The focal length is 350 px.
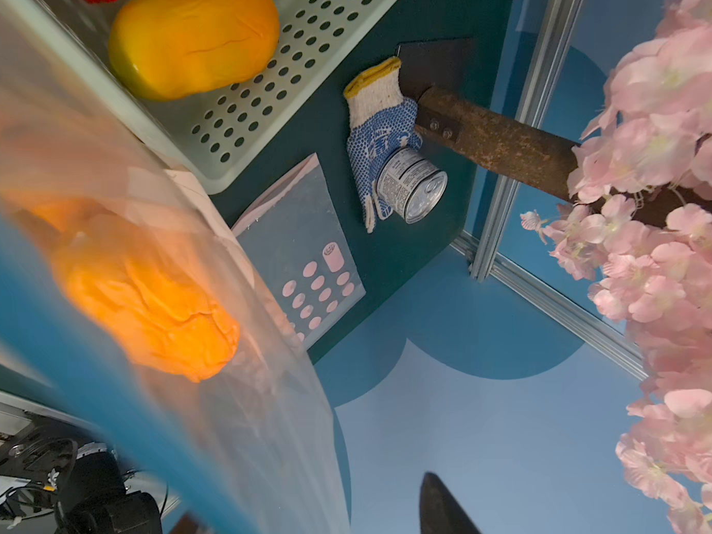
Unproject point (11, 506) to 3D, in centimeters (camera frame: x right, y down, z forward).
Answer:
(-39.8, 25.7, 34.7)

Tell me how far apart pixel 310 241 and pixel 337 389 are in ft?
1.09

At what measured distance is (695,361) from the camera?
0.25 meters

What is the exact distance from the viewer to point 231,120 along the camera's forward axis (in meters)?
0.24

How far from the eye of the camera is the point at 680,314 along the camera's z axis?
0.28 m

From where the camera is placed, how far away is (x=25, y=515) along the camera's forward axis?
0.34 m

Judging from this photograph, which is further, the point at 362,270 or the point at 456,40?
the point at 362,270

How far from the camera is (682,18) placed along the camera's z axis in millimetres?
180

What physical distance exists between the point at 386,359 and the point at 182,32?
60.6 centimetres

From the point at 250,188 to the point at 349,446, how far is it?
48.4 cm

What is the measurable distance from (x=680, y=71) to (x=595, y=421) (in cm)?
60.9

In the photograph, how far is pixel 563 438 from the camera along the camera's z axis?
613mm

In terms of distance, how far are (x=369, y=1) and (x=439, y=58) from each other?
0.23m

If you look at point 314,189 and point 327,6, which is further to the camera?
point 314,189

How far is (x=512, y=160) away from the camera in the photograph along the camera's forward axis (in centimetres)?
38.4

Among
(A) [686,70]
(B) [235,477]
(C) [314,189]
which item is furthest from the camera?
(C) [314,189]

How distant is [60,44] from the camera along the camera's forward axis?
15.3 cm

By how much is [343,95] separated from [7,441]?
48.5cm

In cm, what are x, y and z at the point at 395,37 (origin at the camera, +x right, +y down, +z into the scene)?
(3.9, -22.8, 38.7)

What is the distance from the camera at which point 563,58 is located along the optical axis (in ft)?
1.59

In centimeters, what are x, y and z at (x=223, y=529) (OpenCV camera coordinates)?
(-3.3, 6.1, 8.0)

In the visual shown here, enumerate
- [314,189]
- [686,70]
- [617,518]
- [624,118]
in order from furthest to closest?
[617,518] → [314,189] → [624,118] → [686,70]
